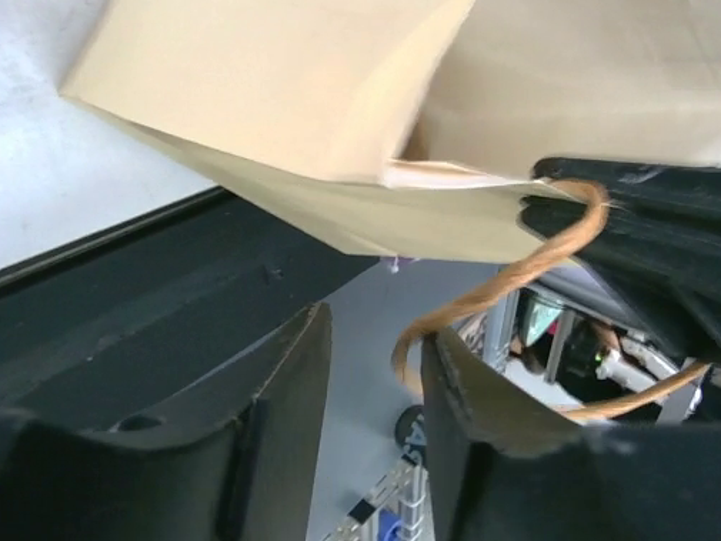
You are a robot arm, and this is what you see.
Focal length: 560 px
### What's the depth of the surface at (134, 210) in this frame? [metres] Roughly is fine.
0.35

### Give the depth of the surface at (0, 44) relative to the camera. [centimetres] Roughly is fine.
26

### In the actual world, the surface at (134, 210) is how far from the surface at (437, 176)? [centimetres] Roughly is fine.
27

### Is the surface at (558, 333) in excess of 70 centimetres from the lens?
yes

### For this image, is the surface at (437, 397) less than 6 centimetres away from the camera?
no

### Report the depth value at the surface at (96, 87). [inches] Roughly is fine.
10

